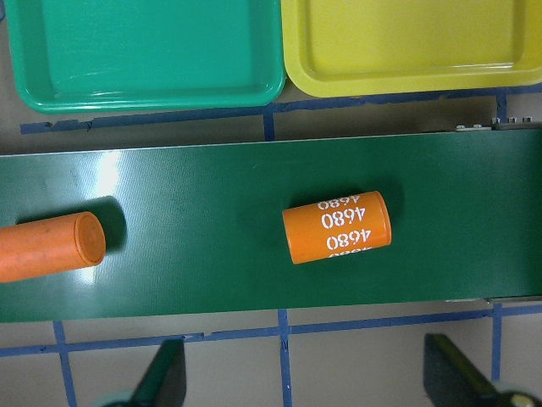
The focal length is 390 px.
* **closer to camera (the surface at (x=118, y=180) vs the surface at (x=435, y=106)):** the surface at (x=118, y=180)
